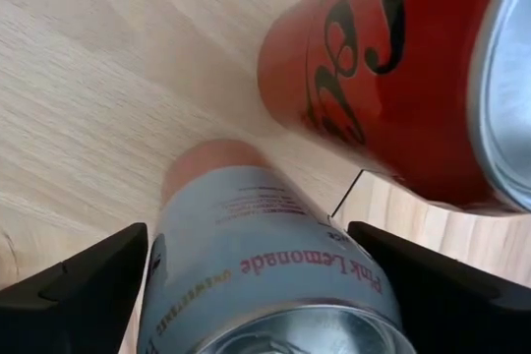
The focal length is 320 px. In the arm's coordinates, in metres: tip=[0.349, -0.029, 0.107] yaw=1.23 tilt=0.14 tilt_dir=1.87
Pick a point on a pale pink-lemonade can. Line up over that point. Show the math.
Pale pink-lemonade can: at (272, 265)
Spot straight below the gripper: (251, 232)
Gap right in the picture ≈ -0.004 m
Gap up in the picture ≈ 0.011 m (measured parallel to the ground, though from here the point appears below the landing spot)
Picture right, in the arm's axes = (cos(yaw), sin(yaw)) = (cos(1.23), sin(1.23)) = (0.334, 0.942)
Picture up, in the arm's axes = (-sin(yaw), cos(yaw)) = (-0.942, 0.334)
Move = gap right × picture right + gap up × picture up = -0.004 × (0.334, 0.942) + 0.011 × (-0.942, 0.334) = (-0.012, 0.000) m
New position = tip + move = (0.349, -0.029) + (-0.012, 0.000) = (0.337, -0.029) m
Distance to move = √((-0.012)² + 0.000²) = 0.012 m
Already lined up (within 0.02 m)? 0.012 < 0.02, so yes
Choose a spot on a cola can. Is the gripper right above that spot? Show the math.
Cola can: at (381, 88)
Spot straight below the gripper: (251, 232)
Gap right in the picture ≈ 0.019 m
Gap up in the picture ≈ 0.048 m
Picture right, in the arm's axes = (cos(yaw), sin(yaw)) = (cos(1.23), sin(1.23)) = (0.334, 0.942)
Picture up, in the arm's axes = (-sin(yaw), cos(yaw)) = (-0.942, 0.334)
Move = gap right × picture right + gap up × picture up = 0.019 × (0.334, 0.942) + 0.048 × (-0.942, 0.334) = (-0.039, 0.034) m
New position = tip + move = (0.349, -0.029) + (-0.039, 0.034) = (0.310, 0.005) m
Distance to move = √((-0.039)² + 0.034²) = 0.052 m
Lined up (within 0.02 m)? 0.052 ≥ 0.02, so no
